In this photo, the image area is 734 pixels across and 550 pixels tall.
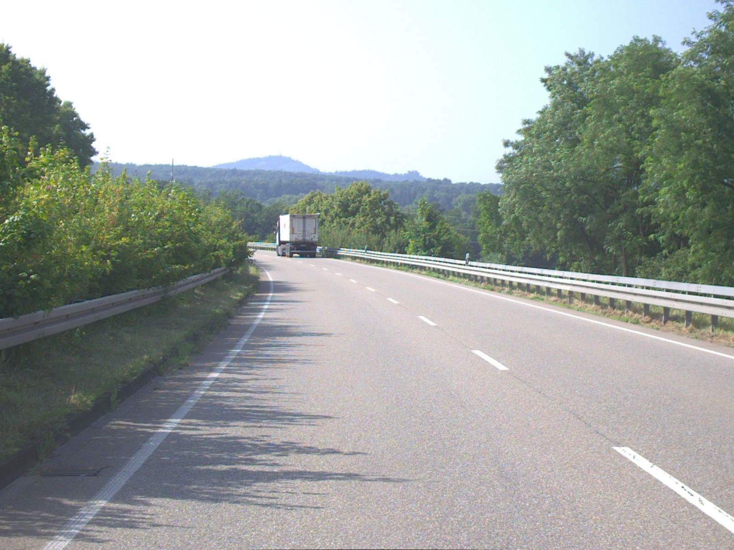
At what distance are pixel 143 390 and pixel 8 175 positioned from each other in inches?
140

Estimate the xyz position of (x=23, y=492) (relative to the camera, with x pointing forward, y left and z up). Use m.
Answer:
(10.05, 2.20, -1.39)

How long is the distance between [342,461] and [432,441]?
1.45 metres

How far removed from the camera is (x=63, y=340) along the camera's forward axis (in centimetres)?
1728

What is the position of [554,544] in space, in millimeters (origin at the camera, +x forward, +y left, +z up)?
(8363, -999, -1426)

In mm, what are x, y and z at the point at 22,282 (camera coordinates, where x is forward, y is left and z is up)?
(14405, 3161, -67)

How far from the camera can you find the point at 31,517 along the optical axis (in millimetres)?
9091

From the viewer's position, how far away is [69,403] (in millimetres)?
13330

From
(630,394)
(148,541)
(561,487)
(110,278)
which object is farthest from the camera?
(110,278)

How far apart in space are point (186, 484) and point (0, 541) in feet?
7.10

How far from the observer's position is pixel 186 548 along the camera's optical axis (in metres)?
8.29

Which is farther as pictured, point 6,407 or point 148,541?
point 6,407

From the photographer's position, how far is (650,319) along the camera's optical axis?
33803mm

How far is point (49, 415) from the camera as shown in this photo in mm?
12281

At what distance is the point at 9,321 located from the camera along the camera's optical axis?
47.9 ft

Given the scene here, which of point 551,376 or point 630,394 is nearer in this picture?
point 630,394

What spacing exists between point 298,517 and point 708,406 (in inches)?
305

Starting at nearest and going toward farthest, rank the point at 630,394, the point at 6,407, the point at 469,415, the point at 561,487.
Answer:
the point at 561,487 → the point at 6,407 → the point at 469,415 → the point at 630,394

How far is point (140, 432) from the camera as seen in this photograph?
43.4ft

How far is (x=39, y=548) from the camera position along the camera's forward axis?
8.14m

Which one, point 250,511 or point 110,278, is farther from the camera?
point 110,278

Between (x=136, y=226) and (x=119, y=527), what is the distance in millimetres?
14730

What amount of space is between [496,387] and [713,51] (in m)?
58.6
